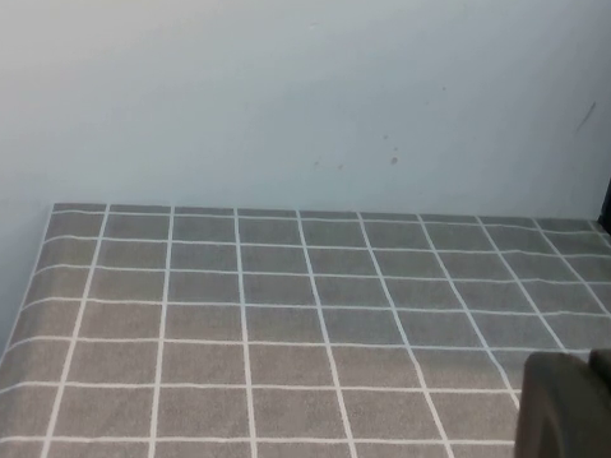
**Question:** Let me know the depth of the spot at pixel 5,78. Use mm. No need to be exact.
**Answer:** The spot at pixel 5,78 sits about 501 millimetres away.

**Question:** Order the spot at pixel 167,457 and the spot at pixel 350,197 by distance to the camera: which is closest?
**Answer:** The spot at pixel 167,457 is closer to the camera.

**Question:** Of the two, the spot at pixel 14,376 and the spot at pixel 242,234, which one is farther back?
**Answer:** The spot at pixel 242,234 is deeper.

**Question:** What's the distance from my viewpoint to the spot at pixel 199,397? Use mm. No need to be exact.
**Answer:** 389 millimetres from the camera.

